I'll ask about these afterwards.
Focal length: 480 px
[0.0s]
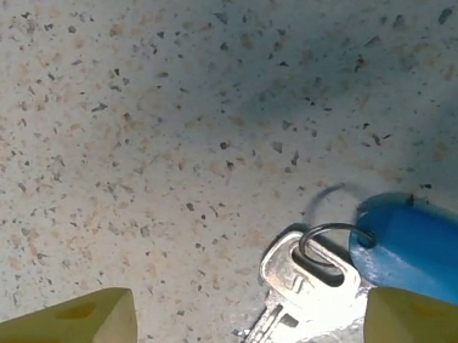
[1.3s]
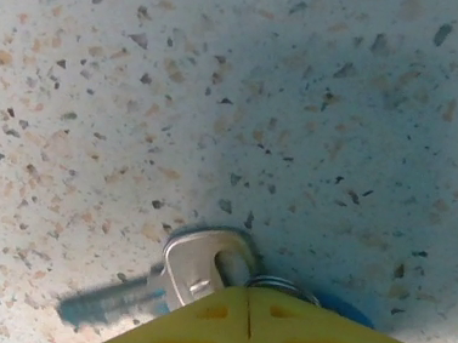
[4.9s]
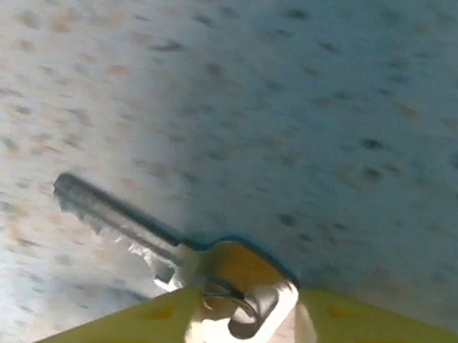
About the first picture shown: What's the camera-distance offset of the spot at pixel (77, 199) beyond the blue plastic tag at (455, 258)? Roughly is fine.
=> 4 cm, approximately.
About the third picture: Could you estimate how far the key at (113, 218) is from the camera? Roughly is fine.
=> Close to 10 cm.
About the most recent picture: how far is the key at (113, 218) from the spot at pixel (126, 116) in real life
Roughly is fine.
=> Estimated: 2 cm.
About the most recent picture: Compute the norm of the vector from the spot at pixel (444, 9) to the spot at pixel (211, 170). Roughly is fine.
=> Around 5 cm.
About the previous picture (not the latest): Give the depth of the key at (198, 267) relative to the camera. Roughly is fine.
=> Maybe 10 cm.
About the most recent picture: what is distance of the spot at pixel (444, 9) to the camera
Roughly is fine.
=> Roughly 7 cm.
